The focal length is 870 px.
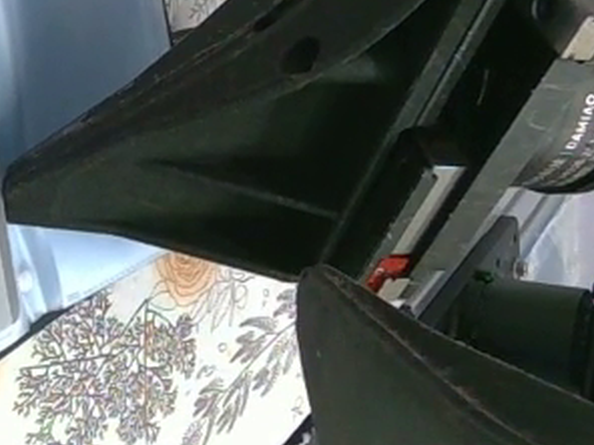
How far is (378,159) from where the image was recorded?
0.197m

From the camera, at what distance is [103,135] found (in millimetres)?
193

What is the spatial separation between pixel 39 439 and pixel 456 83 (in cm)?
14.2

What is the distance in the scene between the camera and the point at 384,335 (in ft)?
0.367

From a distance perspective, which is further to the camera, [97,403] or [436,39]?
[97,403]

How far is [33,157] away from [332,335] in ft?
0.324

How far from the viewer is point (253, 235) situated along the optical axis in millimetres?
218

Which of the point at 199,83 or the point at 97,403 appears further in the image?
the point at 97,403

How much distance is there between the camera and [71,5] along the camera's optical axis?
21.4 centimetres

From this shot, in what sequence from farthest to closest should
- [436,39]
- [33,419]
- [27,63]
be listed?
1. [33,419]
2. [27,63]
3. [436,39]

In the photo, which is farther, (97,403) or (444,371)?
(97,403)

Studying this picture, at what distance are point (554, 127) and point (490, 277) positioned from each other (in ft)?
1.127

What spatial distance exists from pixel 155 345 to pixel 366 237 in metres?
0.101

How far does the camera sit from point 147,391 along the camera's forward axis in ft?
0.905

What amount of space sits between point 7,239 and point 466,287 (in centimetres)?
36.8

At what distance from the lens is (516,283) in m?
0.532

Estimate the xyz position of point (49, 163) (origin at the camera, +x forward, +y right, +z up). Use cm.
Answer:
(19.4, -5.8, 1.4)

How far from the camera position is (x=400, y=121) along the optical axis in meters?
0.190

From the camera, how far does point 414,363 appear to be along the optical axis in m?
0.103

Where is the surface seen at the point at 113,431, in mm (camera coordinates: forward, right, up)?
(262, -56, -64)

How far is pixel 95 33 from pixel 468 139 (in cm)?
9.9

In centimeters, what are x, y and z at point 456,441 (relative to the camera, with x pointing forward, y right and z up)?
(9.1, 1.5, -2.1)

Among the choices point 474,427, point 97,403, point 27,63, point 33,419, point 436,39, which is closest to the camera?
point 474,427
